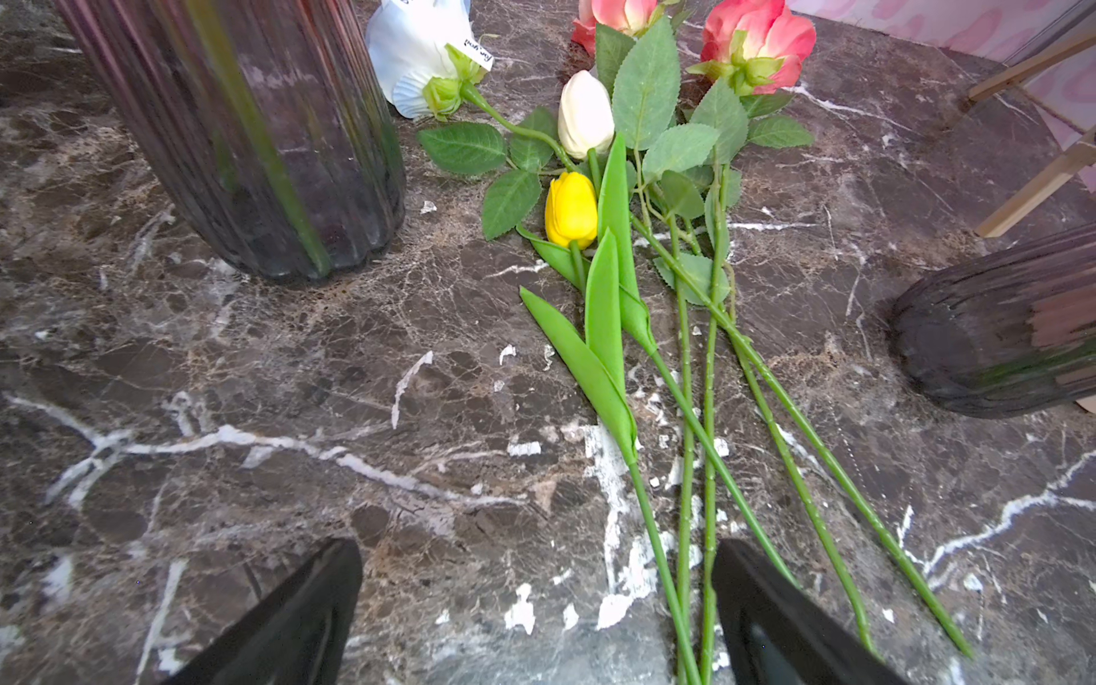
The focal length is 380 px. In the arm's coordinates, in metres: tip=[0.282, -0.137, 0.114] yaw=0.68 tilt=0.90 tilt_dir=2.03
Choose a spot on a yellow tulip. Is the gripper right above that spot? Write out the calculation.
Yellow tulip: pixel (572, 203)
Spot straight below the gripper: (480, 538)
Error right in the image ≈ 0.042 m
Error up in the image ≈ 0.173 m
Image right, in the arm's axes = (cos(yaw), sin(yaw)) = (cos(0.68), sin(0.68)) = (0.778, 0.629)
Image up, in the arm's axes = (-sin(yaw), cos(yaw)) = (-0.629, 0.778)
Move = error right × image right + error up × image up = 0.042 × (0.778, 0.629) + 0.173 × (-0.629, 0.778) = (-0.076, 0.161) m
New position = tip + move = (0.282, -0.137) + (-0.076, 0.161) = (0.206, 0.024) m
Distance to move = √((-0.076)² + 0.161²) = 0.178 m
Lined up (within 0.02 m)? 0.178 ≥ 0.02, so no
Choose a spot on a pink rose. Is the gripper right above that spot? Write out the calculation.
Pink rose: pixel (762, 63)
Spot straight below the gripper: (480, 538)
Error right in the image ≈ 0.190 m
Error up in the image ≈ 0.307 m
Image right, in the arm's axes = (cos(yaw), sin(yaw)) = (cos(0.68), sin(0.68)) = (0.778, 0.629)
Image up, in the arm's axes = (-sin(yaw), cos(yaw)) = (-0.629, 0.778)
Move = error right × image right + error up × image up = 0.190 × (0.778, 0.629) + 0.307 × (-0.629, 0.778) = (-0.045, 0.358) m
New position = tip + move = (0.282, -0.137) + (-0.045, 0.358) = (0.237, 0.221) m
Distance to move = √((-0.045)² + 0.358²) = 0.361 m
Lined up (within 0.02 m)? 0.361 ≥ 0.02, so no
